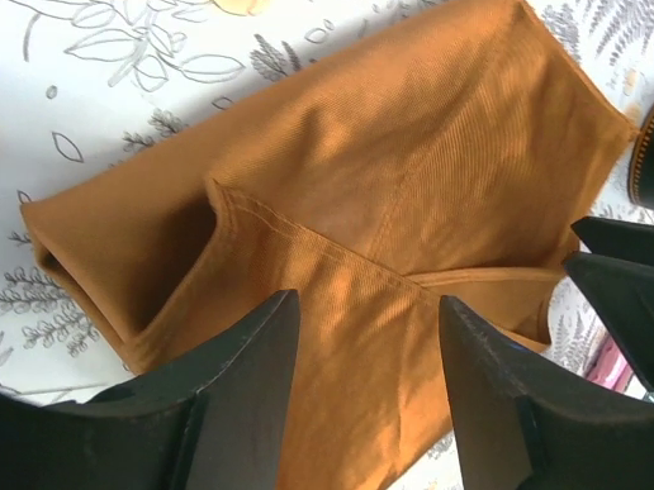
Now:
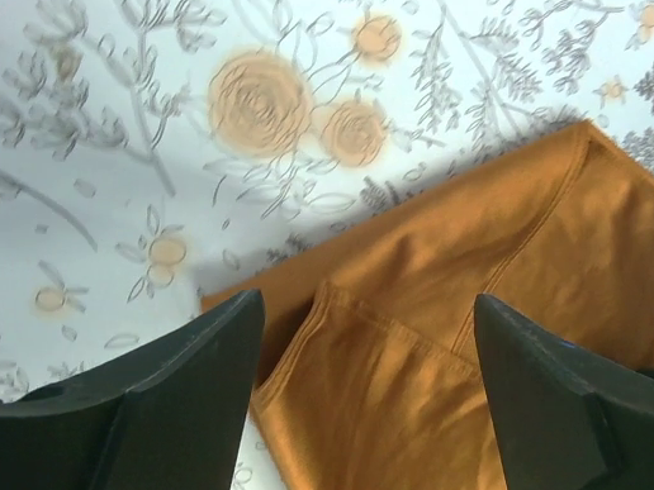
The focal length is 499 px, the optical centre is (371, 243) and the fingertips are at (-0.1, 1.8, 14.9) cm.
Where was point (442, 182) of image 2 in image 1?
[355, 45]
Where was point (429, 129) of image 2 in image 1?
out of view
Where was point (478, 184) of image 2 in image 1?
[398, 44]
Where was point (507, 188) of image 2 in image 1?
[432, 50]
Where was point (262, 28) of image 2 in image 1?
out of view
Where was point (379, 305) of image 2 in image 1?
[281, 205]
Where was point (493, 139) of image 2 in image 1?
out of view
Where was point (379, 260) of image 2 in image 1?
[281, 146]
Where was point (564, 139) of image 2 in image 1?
out of view
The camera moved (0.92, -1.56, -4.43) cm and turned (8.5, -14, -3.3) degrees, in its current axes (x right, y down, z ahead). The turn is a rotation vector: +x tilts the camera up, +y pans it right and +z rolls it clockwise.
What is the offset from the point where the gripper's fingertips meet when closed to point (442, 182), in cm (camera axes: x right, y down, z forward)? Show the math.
Same point in image 1: (355, 45)
Lens distortion: small
With the camera's turn undone = (355, 45) rotated by (-8.5, 14, 3.3) degrees = (486, 126)
Disparity in y = 126 - 182 = -56 px
Pixels from centre = 126 - 243 = -117 px
Depth = (focal length · move down - pixels from centre · move ahead) / disparity = (499 · (-1.56) - (-117) · (-4.43)) / (-56) = (-778.44 - 518.31) / (-56) = -1296.75 / (-56) = 23.2 cm
Right of the camera = (x - centre x) · depth / focal length = (442 - 371) · 23.2 / 499 = 3.3 cm
Down from the camera = (y - centre y) · depth / focal length = (182 - 243) · 23.2 / 499 = -2.8 cm
Offset = (right, down, depth) - fingertips = (3.3, -2.8, 23.2) - (-0.1, 1.8, 14.9) = (3.4, -4.6, 8.3) cm
Is that point where the fingertips would close? no
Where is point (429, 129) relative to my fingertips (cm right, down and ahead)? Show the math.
Same point in image 1: out of view, so can't triangulate
Depth ≈ 22.4 cm
Right of the camera = (x - centre x) · depth / focal length = (429 - 371) · 22.4 / 499 = 2.6 cm
Down from the camera = (y - centre y) · depth / focal length = (129 - 243) · 22.4 / 499 = -5.1 cm
Offset = (right, down, depth) - fingertips = (2.6, -5.1, 22.4) - (-0.1, 1.8, 14.9) = (2.7, -6.9, 7.5) cm
Is that point where the fingertips would close? no
